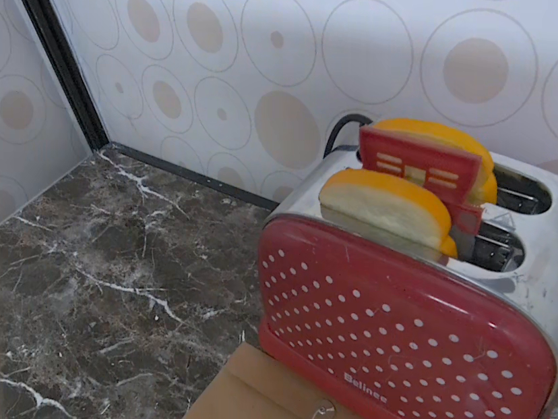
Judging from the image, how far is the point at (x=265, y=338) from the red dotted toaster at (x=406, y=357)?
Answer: My estimate is 18.1 cm.
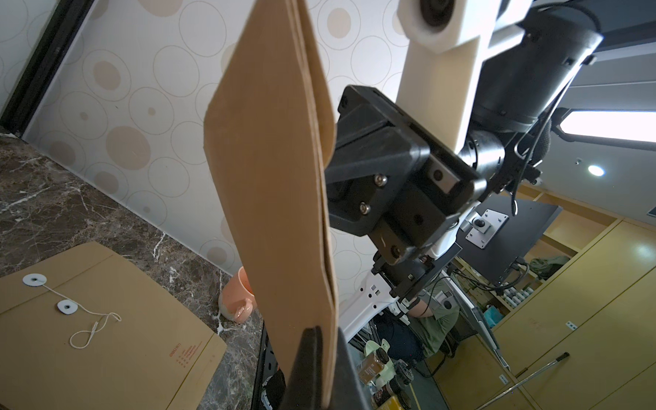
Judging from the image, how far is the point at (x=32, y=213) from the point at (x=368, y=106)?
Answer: My estimate is 63.0 cm.
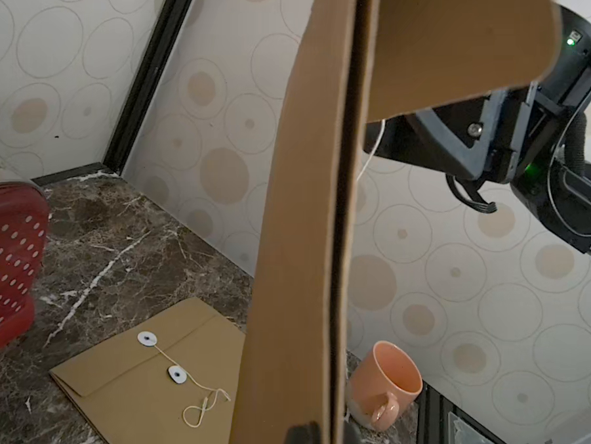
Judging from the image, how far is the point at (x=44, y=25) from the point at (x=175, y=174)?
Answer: My estimate is 35.0 cm.
